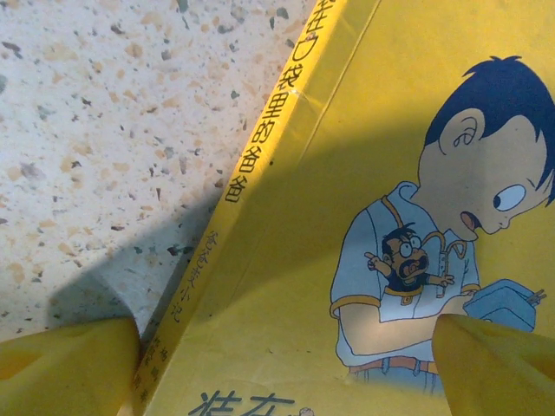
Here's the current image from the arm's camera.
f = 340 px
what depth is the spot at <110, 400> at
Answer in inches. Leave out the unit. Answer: 3.2
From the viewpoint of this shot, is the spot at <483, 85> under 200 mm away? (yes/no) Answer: yes
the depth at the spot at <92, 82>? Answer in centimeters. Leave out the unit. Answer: 7.1
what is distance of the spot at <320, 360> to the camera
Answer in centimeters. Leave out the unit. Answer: 9.3
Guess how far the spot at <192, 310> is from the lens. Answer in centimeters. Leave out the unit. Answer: 7.7
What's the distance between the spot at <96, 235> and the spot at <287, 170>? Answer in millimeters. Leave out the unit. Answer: 48
